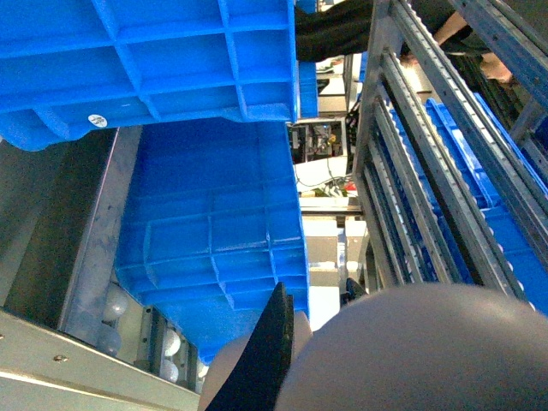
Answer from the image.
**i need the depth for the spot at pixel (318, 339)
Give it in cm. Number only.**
6.9

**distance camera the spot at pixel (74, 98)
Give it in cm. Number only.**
16.5

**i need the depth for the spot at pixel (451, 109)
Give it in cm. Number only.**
67.9

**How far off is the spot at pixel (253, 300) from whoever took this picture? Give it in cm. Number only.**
31.8

